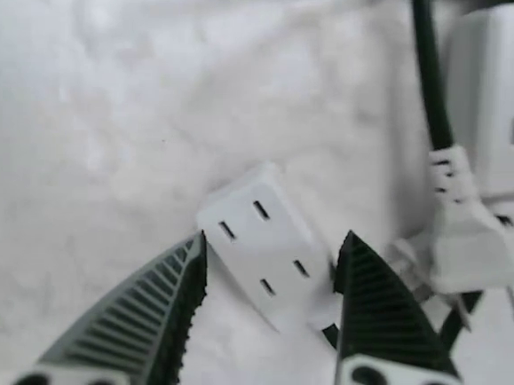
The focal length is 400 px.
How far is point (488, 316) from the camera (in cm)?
13.3
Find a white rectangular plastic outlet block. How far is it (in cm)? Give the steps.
Pixel: (260, 236)
Edges: (236, 280), (313, 233)
Span in pixels = sqrt((313 - 236)**2 + (280 - 233)**2) = 90 px
Actual span ~ 2.9 cm
Distance = focal length * actual span / span in pixels = 400 * 2.9 / 90 = 12.9 cm
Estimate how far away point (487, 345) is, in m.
0.136
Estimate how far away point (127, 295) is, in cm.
10.1
